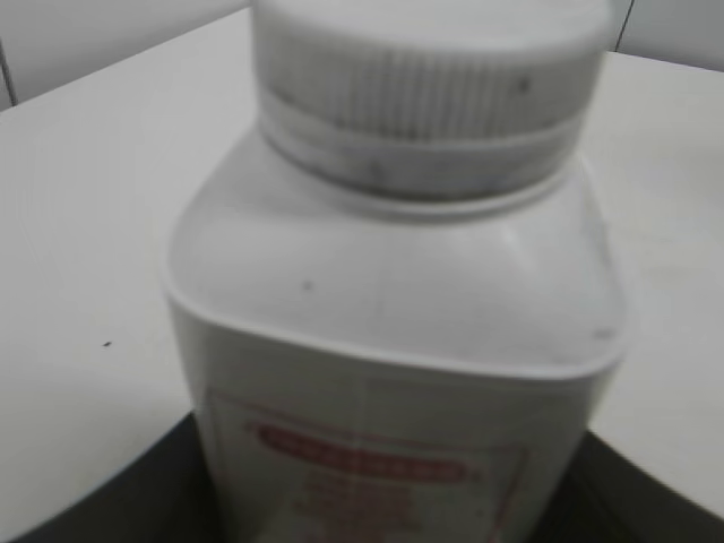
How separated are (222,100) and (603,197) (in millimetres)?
278

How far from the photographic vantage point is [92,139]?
1.150 feet

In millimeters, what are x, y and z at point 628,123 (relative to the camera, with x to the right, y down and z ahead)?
(214, -104, 452)

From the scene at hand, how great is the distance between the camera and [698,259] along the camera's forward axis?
29.7cm

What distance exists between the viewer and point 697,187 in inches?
14.51

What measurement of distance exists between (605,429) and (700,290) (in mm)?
117

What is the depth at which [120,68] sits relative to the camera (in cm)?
45.8

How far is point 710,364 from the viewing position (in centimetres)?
23.3

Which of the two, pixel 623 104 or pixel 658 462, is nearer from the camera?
pixel 658 462

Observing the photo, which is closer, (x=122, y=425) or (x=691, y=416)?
(x=122, y=425)

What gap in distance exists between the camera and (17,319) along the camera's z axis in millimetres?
221

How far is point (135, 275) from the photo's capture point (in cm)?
24.8

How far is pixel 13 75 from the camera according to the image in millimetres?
399

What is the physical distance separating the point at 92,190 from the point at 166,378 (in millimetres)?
148

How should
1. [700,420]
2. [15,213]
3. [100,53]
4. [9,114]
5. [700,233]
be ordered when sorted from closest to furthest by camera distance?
1. [700,420]
2. [15,213]
3. [700,233]
4. [9,114]
5. [100,53]

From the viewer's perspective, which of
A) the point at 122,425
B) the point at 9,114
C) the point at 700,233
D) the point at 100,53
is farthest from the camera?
the point at 100,53

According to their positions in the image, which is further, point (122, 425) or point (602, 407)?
point (602, 407)

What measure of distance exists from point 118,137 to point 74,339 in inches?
7.20

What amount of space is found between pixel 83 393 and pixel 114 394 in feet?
0.035

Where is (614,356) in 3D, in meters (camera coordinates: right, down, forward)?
(0.099, 0.041, 0.219)

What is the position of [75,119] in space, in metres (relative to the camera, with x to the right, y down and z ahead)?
(-0.190, -0.089, 0.373)

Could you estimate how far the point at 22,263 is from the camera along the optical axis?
24.9cm
